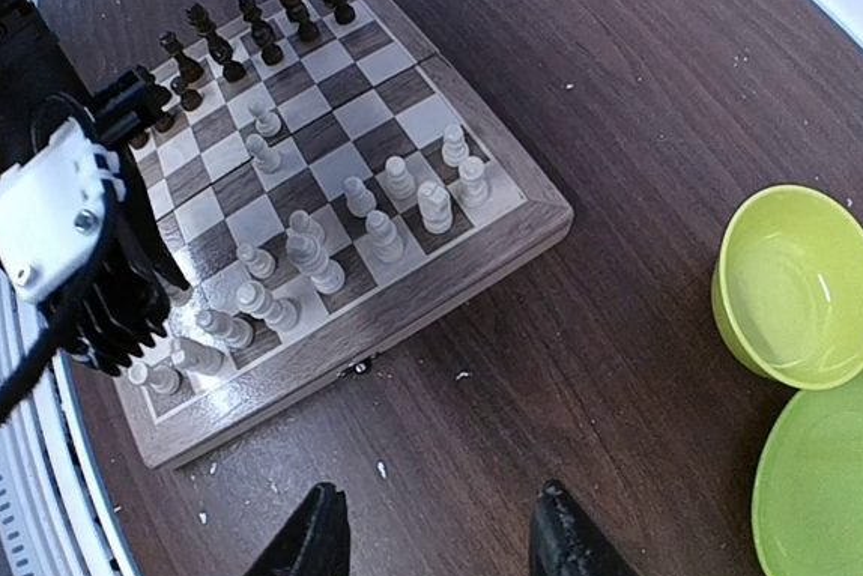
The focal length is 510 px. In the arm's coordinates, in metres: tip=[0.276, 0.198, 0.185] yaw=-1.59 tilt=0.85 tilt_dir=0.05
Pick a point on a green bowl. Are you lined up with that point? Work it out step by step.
Green bowl: at (797, 281)
Going straight down, the gripper lands at: (464, 473)
Error right in the picture ≈ 0.209 m
Error up in the picture ≈ 0.088 m
Picture right, in the arm's axes = (cos(yaw), sin(yaw)) = (cos(-1.59), sin(-1.59)) = (-0.019, -1.000)
Picture up, in the arm's axes = (-sin(yaw), cos(yaw)) = (1.000, -0.019)
Move = error right × picture right + error up × picture up = 0.209 × (-0.019, -1.000) + 0.088 × (1.000, -0.019) = (0.084, -0.211) m
Goal = tip + move = (0.276, 0.198) + (0.084, -0.211) = (0.360, -0.013) m
Distance to move = √(0.084² + (-0.211)²) = 0.227 m
Lined up (within 0.02 m)? 0.227 ≥ 0.02, so no
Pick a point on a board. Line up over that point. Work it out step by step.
Board: at (366, 93)
Going straight down, the gripper lands at: (464, 473)
Error right in the picture ≈ -0.053 m
Error up in the picture ≈ 0.228 m
Picture right, in the arm's axes = (cos(yaw), sin(yaw)) = (cos(-1.59), sin(-1.59)) = (-0.019, -1.000)
Picture up, in the arm's axes = (-sin(yaw), cos(yaw)) = (1.000, -0.019)
Move = error right × picture right + error up × picture up = -0.053 × (-0.019, -1.000) + 0.228 × (1.000, -0.019) = (0.229, 0.049) m
Goal = tip + move = (0.276, 0.198) + (0.229, 0.049) = (0.505, 0.247) m
Distance to move = √(0.229² + 0.049²) = 0.234 m
Lined up before moving (within 0.02 m)? 0.234 ≥ 0.02, so no
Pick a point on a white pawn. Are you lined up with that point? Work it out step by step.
White pawn: at (278, 312)
Going straight down, the gripper lands at: (464, 473)
Error right in the picture ≈ -0.096 m
Error up in the picture ≈ 0.084 m
Picture right, in the arm's axes = (cos(yaw), sin(yaw)) = (cos(-1.59), sin(-1.59)) = (-0.019, -1.000)
Picture up, in the arm's axes = (-sin(yaw), cos(yaw)) = (1.000, -0.019)
Move = error right × picture right + error up × picture up = -0.096 × (-0.019, -1.000) + 0.084 × (1.000, -0.019) = (0.086, 0.094) m
Goal = tip + move = (0.276, 0.198) + (0.086, 0.094) = (0.362, 0.292) m
Distance to move = √(0.086² + 0.094²) = 0.127 m
Lined up (within 0.02 m)? 0.127 ≥ 0.02, so no
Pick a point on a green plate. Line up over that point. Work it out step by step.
Green plate: at (827, 500)
Going straight down, the gripper lands at: (464, 473)
Error right in the picture ≈ 0.218 m
Error up in the picture ≈ -0.047 m
Picture right, in the arm's axes = (cos(yaw), sin(yaw)) = (cos(-1.59), sin(-1.59)) = (-0.019, -1.000)
Picture up, in the arm's axes = (-sin(yaw), cos(yaw)) = (1.000, -0.019)
Move = error right × picture right + error up × picture up = 0.218 × (-0.019, -1.000) + (-0.047) × (1.000, -0.019) = (-0.051, -0.217) m
Goal = tip + move = (0.276, 0.198) + (-0.051, -0.217) = (0.225, -0.019) m
Distance to move = √((-0.051)² + (-0.217)²) = 0.223 m
Lined up before moving (within 0.02 m)? 0.223 ≥ 0.02, so no
